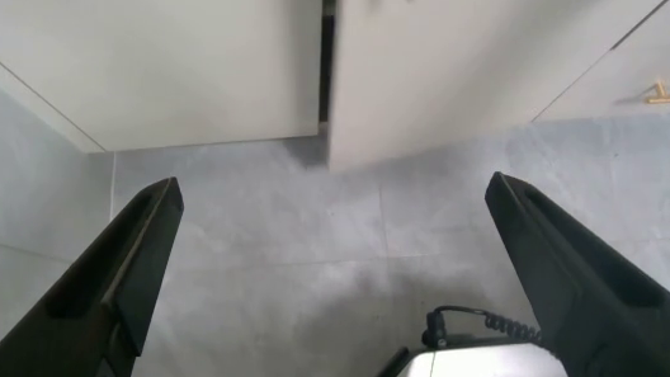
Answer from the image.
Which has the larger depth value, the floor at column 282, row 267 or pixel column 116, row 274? The floor at column 282, row 267
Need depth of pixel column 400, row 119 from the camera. Approximately 71.6 centimeters
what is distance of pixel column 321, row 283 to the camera Approximately 78.0 centimeters
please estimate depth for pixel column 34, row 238 Approximately 54.9 centimeters
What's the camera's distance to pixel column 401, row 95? Approximately 64.2 centimeters
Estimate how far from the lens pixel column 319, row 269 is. Approximately 78.8 centimeters
